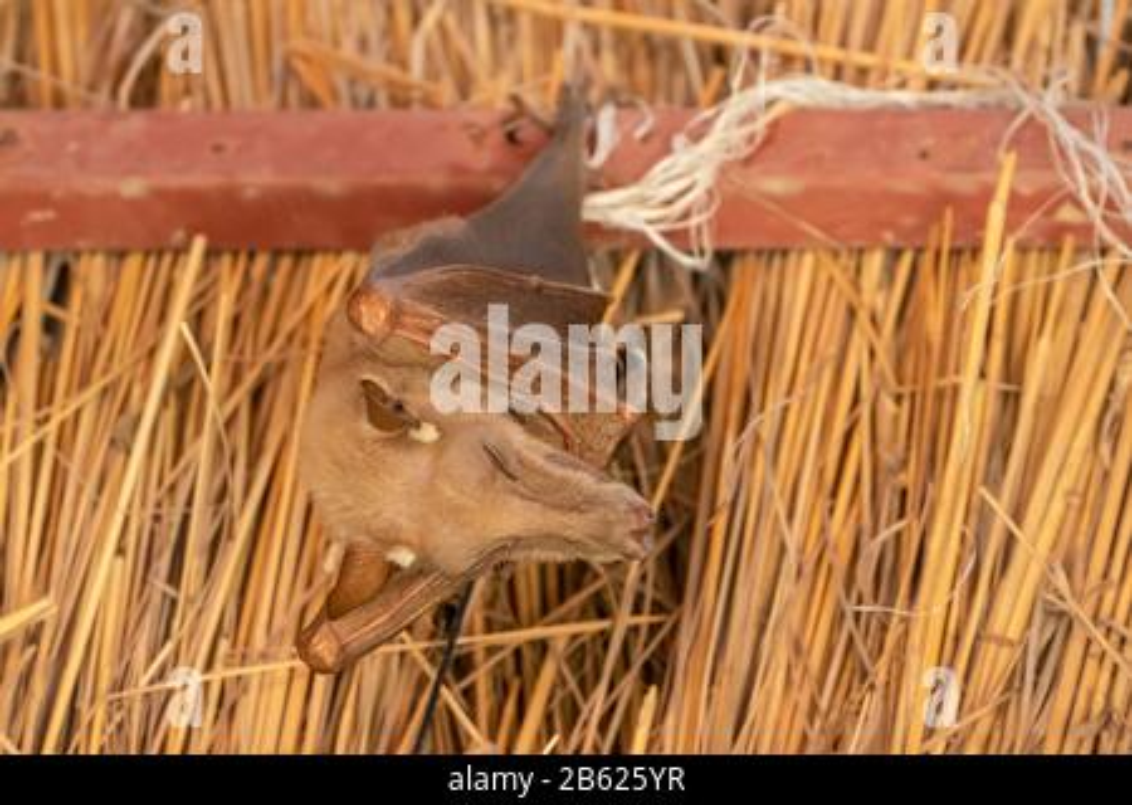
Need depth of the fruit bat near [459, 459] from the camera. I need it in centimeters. 83.7
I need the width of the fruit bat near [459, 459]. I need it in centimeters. 9.0
